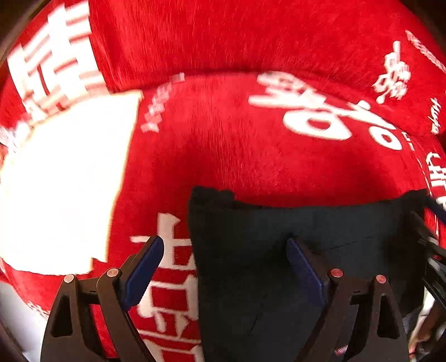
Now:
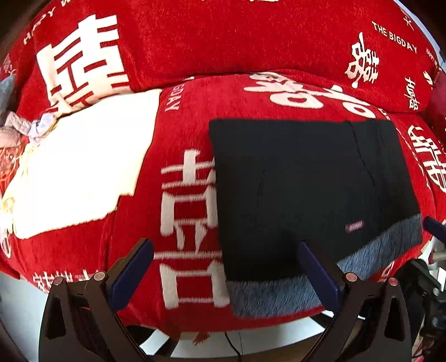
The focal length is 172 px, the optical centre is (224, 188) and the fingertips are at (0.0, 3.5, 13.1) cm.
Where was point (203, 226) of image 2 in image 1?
[185, 318]
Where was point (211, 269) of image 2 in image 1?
[194, 351]
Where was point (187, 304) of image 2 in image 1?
out of view
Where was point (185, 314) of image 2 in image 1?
out of view
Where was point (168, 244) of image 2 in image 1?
[148, 325]
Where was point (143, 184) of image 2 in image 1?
[114, 250]
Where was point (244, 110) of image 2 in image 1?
[246, 141]
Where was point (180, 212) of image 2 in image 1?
[159, 299]
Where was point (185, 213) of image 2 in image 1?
[164, 301]
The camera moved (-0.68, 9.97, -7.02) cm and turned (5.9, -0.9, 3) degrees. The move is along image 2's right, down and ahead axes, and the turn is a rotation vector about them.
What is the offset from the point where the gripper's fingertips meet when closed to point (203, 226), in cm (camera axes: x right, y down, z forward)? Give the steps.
Match in image 1: (185, 318)
Lens distortion: too large to triangulate
Depth ≈ 18.8 cm
Right of the camera = (x - centre x) × depth / focal length = (203 - 224) × 18.8 / 172 = -2.3 cm
Down from the camera = (y - centre y) × depth / focal length = (226 - 188) × 18.8 / 172 = 4.2 cm
From the fingertips = (right, down, depth) - fingertips = (-2.3, 4.2, 18.8) - (0.0, 3.5, 13.1) = (-2.3, 0.7, 5.7) cm
Would the fingertips close on that exact spot? no
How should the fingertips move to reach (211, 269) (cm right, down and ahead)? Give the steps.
Match in image 1: (194, 351)
Lens distortion: too large to triangulate
Depth ≈ 17.0 cm
Right of the camera ≈ -1.4 cm
Down from the camera ≈ 8.8 cm
From the fingertips = (right, down, depth) - fingertips = (-1.4, 8.8, 17.0) - (0.0, 3.5, 13.1) = (-1.4, 5.3, 3.9) cm
Would the fingertips close on that exact spot? no
